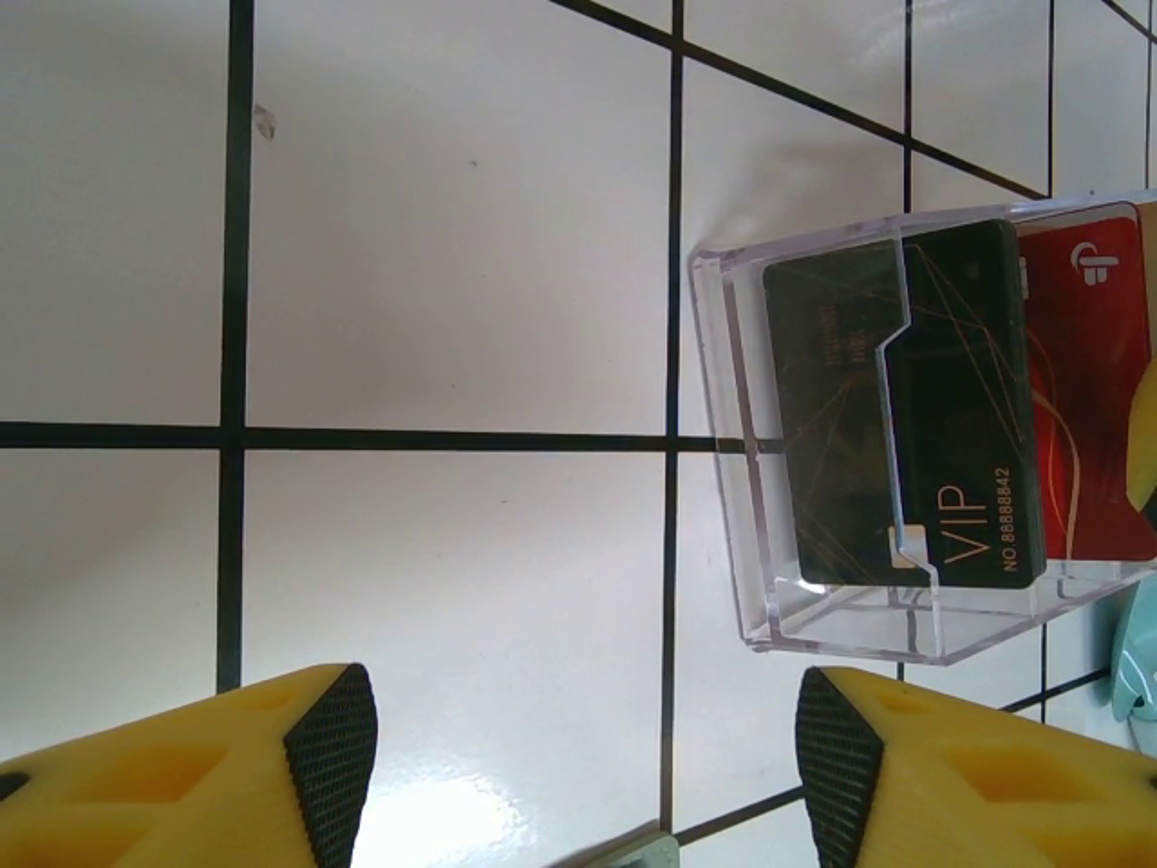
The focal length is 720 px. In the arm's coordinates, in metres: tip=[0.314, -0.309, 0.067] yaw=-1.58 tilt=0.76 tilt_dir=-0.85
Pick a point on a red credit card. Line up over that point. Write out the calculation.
Red credit card: pixel (1087, 308)
Spot straight below the gripper: (413, 615)
Gap right in the picture: about 0.147 m
Gap up in the picture: about 0.066 m
Picture right, in the arm's axes = (cos(yaw), sin(yaw)) = (cos(-1.58), sin(-1.58)) = (-0.009, -1.000)
Picture up, in the arm's axes = (-sin(yaw), cos(yaw)) = (1.000, -0.009)
Move = gap right * picture right + gap up * picture up = 0.147 * (-0.009, -1.000) + 0.066 * (1.000, -0.009) = (0.065, -0.148) m
Goal = tip + move = (0.314, -0.309) + (0.065, -0.148) = (0.379, -0.457) m
Length of the move = sqrt(0.065^2 + (-0.148)^2) = 0.162 m
Lined up before moving (within 0.02 m)? 0.162 >= 0.02, so no
